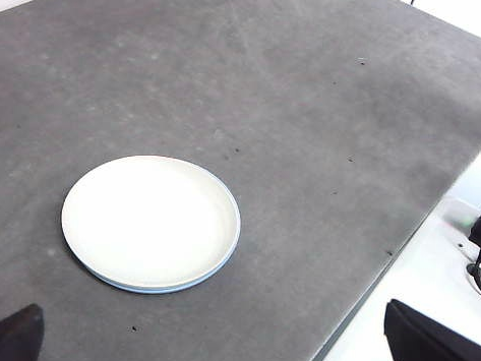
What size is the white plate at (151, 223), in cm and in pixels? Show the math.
True span ≈ 21.0 cm
Edges: (62, 224), (239, 224)
Span in pixels = 239 - 62 = 177 px
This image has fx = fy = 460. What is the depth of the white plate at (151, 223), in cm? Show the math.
Distance = focal length · true span / span in pixels = 460 · 21.0 / 177 = 54.6 cm
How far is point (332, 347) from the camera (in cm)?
48.9
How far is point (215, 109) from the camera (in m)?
0.721
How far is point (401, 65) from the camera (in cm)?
84.7
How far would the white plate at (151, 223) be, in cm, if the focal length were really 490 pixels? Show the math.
Distance = focal length · true span / span in pixels = 490 · 21.0 / 177 = 58.1 cm
